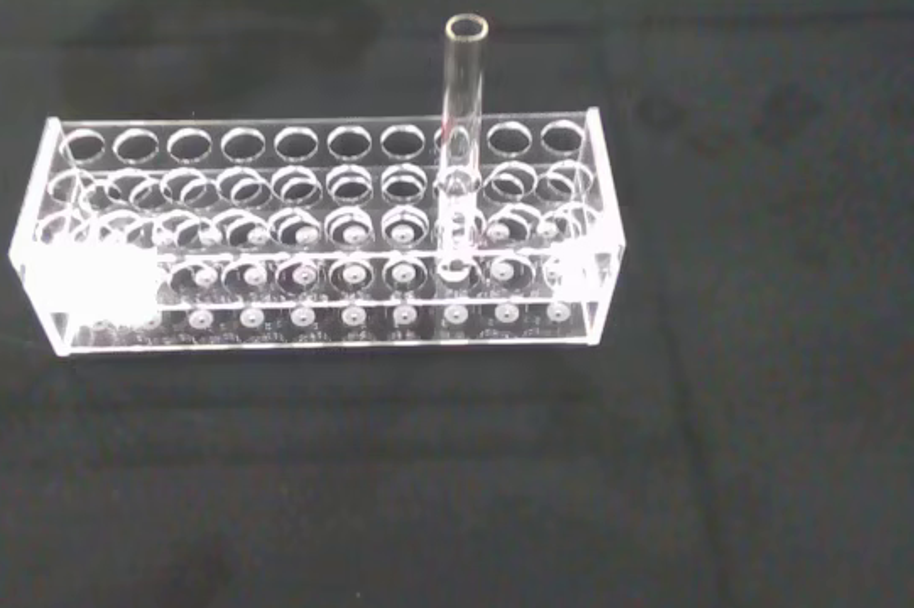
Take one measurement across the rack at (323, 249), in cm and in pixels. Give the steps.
True span ≈ 25.0 cm
Edge pixels: (26, 190), (610, 177)
Apparent span = sqrt((610 - 26)^2 + (190 - 177)^2) = 584 px
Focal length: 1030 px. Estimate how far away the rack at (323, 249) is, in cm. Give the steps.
Distance from the camera = focal length * true span / apparent span = 1030 * 25.0 / 584 = 44.1 cm
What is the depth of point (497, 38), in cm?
60.7
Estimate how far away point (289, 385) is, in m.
0.461
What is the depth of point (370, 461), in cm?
43.7
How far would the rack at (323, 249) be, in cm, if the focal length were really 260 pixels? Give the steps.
Distance from the camera = focal length * true span / apparent span = 260 * 25.0 / 584 = 11.1 cm
